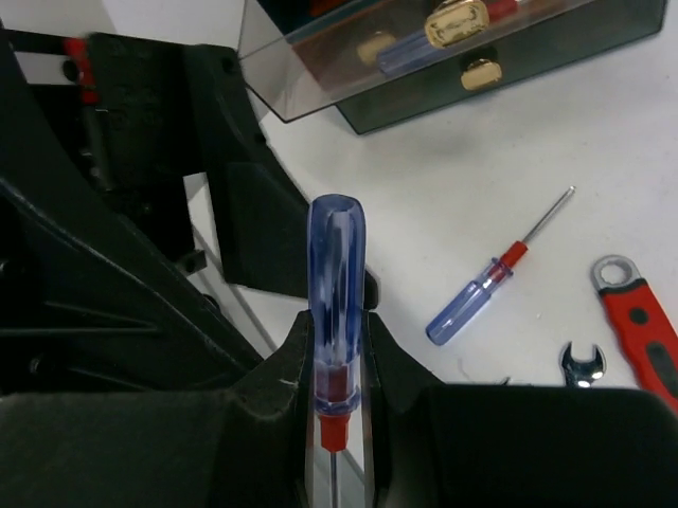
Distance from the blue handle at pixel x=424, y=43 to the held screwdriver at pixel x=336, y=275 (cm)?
24.4 centimetres
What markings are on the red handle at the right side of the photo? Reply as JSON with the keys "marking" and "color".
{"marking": "inset patches", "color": "black"}
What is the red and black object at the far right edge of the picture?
A wrench
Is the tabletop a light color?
Yes, it is.
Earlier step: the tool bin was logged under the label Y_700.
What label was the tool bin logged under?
Y_700
